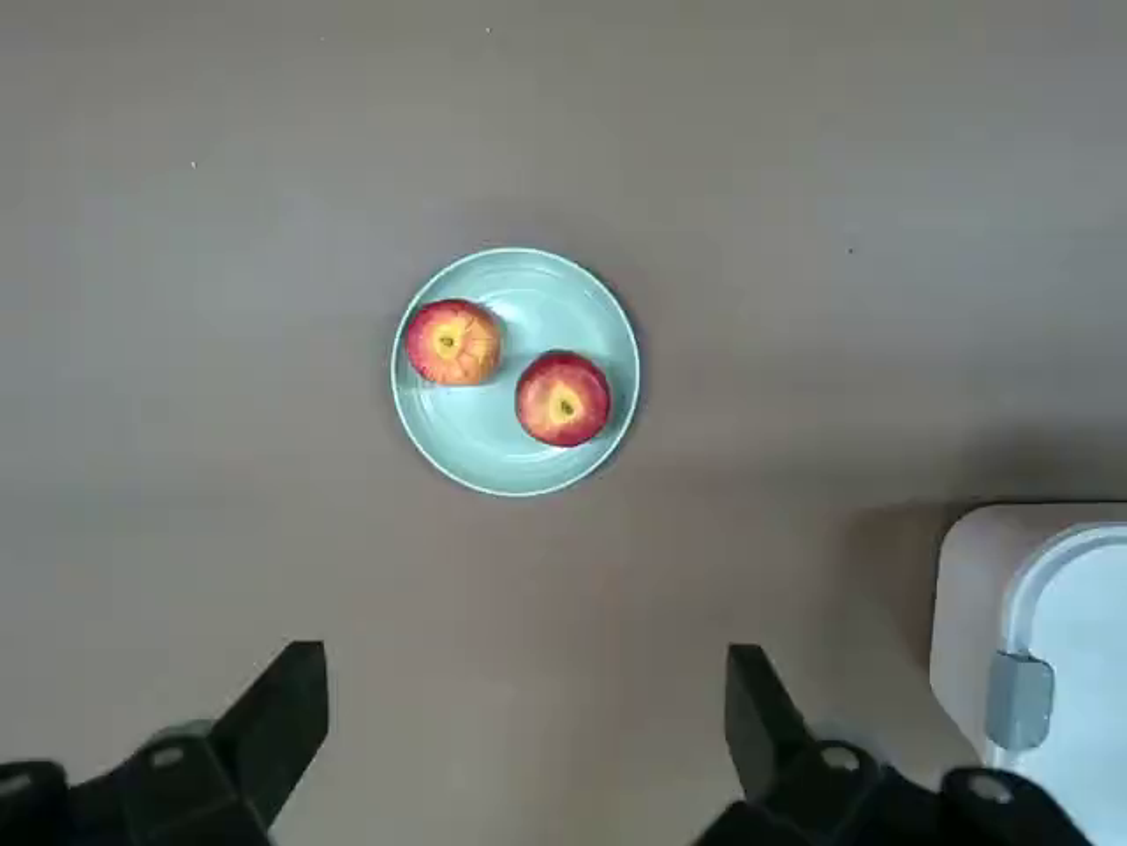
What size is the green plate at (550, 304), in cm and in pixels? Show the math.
Actual span ≈ 20.0 cm
Edge pixels: (515, 249), (515, 496)
Span in the image = 496 - 249 = 247 px
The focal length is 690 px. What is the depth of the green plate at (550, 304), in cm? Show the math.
Distance from the camera = focal length * actual span / span in the image = 690 * 20.0 / 247 = 55.9 cm
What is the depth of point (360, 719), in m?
0.63
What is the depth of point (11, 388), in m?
0.58
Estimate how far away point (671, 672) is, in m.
0.62
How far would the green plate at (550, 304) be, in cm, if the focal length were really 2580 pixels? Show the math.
Distance from the camera = focal length * actual span / span in the image = 2580 * 20.0 / 247 = 208.9 cm
